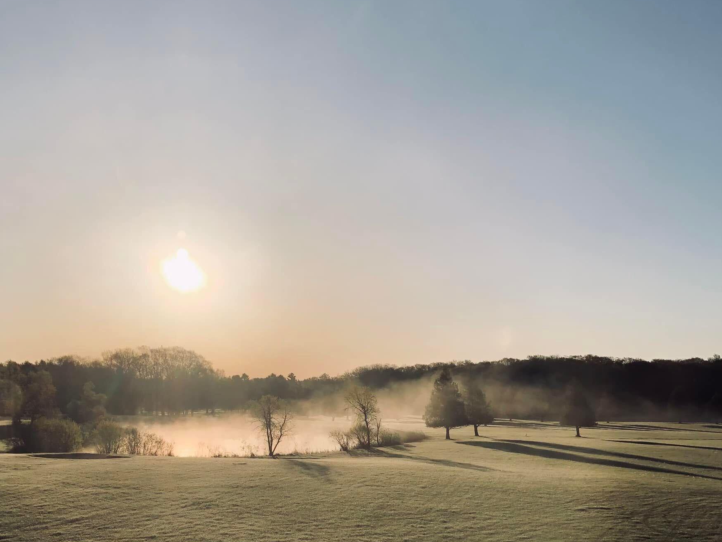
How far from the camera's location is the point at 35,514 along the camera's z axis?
21.3 meters

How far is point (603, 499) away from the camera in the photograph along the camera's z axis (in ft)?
86.0

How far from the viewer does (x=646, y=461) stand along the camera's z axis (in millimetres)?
43398

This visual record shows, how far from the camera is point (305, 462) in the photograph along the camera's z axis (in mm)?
39261

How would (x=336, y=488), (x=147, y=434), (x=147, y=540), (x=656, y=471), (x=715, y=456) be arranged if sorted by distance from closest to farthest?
(x=147, y=540) → (x=336, y=488) → (x=656, y=471) → (x=715, y=456) → (x=147, y=434)

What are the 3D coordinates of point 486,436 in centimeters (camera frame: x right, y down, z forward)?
(1938, 2577, 7750)

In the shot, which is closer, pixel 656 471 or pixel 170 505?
pixel 170 505

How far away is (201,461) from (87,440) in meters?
39.6

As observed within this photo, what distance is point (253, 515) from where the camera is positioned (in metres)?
22.8

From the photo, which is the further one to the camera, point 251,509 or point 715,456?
point 715,456

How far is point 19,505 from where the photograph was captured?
2222 centimetres

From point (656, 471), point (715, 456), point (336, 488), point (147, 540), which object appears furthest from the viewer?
point (715, 456)

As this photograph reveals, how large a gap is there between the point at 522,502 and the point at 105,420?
68.1m

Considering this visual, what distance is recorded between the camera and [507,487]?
28.9 m

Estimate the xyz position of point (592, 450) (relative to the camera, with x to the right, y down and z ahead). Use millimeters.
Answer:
(24076, 18846, 52521)

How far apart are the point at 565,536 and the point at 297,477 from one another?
1648 centimetres

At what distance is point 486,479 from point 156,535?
66.2 ft

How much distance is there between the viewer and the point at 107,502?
23.5 meters

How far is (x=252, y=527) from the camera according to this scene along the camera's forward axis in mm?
21209

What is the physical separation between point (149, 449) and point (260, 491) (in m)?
45.8

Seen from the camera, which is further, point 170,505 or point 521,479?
point 521,479

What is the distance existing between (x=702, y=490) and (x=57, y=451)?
203 ft

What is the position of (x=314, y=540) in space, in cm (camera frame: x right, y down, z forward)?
(-188, 1081, 1986)
